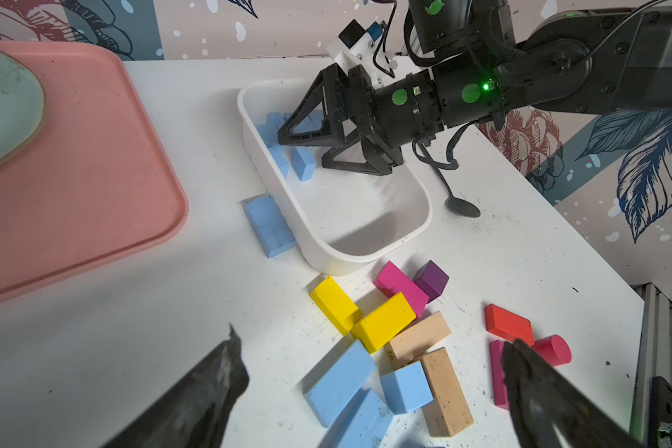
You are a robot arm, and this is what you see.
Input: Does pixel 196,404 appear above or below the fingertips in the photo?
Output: Below.
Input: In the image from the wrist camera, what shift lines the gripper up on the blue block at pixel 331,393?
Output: Left by 31 mm and down by 152 mm.
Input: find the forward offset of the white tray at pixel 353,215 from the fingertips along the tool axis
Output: 246 mm.
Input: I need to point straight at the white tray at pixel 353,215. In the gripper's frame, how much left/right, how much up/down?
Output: Left by 21 mm and down by 98 mm.
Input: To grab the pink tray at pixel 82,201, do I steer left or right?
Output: Left.
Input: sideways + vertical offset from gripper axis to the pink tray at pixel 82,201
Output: Left by 252 mm and down by 29 mm.
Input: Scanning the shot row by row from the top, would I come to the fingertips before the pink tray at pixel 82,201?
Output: No.
